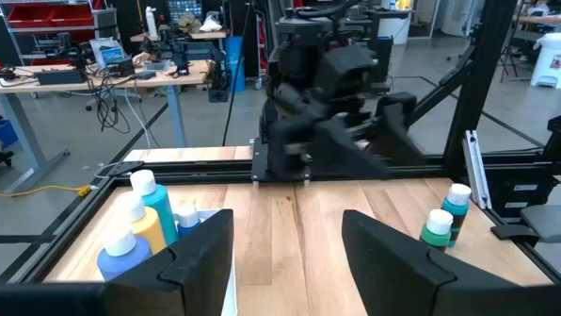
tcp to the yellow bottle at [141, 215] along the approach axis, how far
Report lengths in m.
0.203m

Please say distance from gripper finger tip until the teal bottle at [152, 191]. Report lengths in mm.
298mm

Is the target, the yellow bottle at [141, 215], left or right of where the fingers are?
left

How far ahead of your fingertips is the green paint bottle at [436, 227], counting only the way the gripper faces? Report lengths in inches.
9.8in

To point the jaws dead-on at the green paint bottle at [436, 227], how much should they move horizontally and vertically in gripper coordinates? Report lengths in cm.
21.4cm to the right, 14.5cm down

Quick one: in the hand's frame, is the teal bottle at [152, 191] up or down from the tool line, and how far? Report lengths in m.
0.093m down

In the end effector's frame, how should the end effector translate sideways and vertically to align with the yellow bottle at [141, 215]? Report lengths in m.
0.144m to the left, 0.104m down

